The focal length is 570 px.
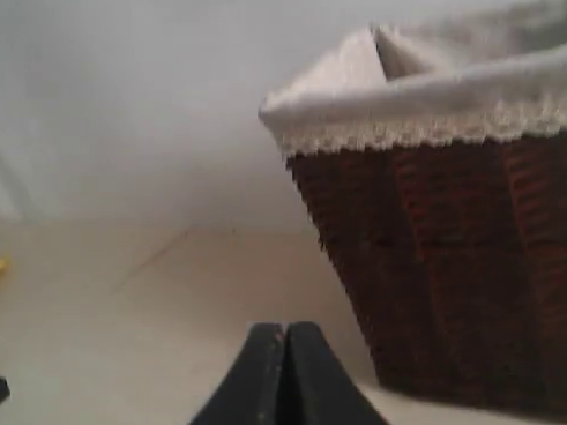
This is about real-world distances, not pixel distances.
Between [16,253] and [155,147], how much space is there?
1.728ft

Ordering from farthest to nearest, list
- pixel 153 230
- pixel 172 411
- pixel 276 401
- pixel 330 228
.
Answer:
pixel 153 230
pixel 172 411
pixel 330 228
pixel 276 401

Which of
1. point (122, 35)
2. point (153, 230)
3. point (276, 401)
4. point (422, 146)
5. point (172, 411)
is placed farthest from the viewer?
point (153, 230)

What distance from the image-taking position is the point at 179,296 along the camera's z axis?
96.8 centimetres

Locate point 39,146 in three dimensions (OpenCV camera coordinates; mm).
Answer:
(-548, -150, 1286)

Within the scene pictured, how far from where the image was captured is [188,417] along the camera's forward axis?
2.292 feet

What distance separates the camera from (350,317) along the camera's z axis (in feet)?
2.549

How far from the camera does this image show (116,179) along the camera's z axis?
47.87 inches

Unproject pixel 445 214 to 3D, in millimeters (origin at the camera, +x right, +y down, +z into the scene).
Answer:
(131, 1, 462)

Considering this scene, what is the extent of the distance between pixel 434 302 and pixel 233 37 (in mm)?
523

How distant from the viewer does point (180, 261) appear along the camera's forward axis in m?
1.079

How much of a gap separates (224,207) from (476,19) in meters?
0.621

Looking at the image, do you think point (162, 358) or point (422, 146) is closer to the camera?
point (422, 146)

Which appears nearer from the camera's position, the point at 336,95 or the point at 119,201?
the point at 336,95

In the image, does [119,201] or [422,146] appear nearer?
[422,146]

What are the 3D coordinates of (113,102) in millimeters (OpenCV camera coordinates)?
(-321, -209, 1077)

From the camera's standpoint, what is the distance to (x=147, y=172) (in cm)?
114.9

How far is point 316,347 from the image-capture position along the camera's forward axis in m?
0.104

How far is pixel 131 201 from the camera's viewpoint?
48.62 inches

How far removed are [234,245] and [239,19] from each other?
42.1cm

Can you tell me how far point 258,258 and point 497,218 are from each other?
0.602m

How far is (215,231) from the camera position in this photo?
1.150 metres

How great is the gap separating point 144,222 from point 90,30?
422mm
